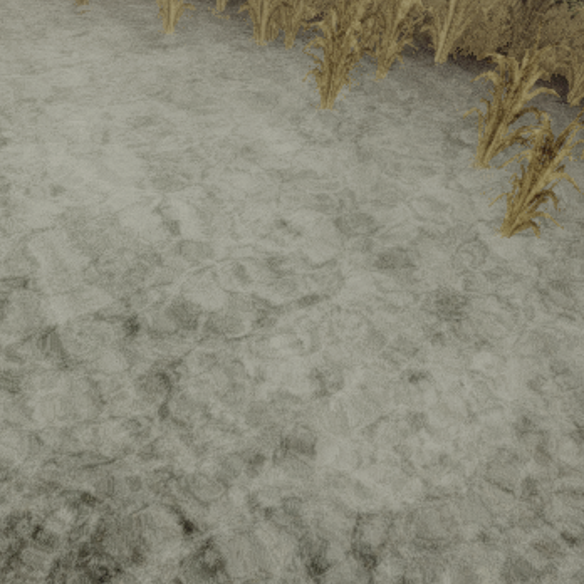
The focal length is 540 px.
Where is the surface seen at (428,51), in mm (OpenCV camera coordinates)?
(1862, -3325, 7109)

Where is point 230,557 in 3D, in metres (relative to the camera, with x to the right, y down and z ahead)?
(-0.33, 1.32, 2.94)

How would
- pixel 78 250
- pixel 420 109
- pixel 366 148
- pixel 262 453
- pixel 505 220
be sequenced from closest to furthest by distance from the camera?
pixel 262 453 < pixel 78 250 < pixel 505 220 < pixel 366 148 < pixel 420 109

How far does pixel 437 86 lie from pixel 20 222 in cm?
503

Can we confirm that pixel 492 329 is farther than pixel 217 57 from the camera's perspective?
No

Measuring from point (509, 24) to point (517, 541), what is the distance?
6.29m

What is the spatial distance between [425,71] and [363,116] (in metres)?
1.55

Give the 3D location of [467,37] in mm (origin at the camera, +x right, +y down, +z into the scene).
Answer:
(2275, -3342, 6784)

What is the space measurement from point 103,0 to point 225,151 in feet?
13.1

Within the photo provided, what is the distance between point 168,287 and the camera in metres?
3.97

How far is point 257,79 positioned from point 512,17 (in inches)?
139

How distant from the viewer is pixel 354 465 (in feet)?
11.0

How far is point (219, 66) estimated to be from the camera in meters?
6.20

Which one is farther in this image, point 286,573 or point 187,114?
point 187,114

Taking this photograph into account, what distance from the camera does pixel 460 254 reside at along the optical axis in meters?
4.62

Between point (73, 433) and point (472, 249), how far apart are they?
3.39 m

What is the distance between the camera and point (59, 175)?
15.1 ft

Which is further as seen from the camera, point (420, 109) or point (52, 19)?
point (52, 19)

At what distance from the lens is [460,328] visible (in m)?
4.12

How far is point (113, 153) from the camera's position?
4890 millimetres

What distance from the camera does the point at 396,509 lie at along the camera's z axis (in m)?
3.22

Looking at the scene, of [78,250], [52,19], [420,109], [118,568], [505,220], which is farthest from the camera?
[52,19]

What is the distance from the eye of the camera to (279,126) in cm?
552
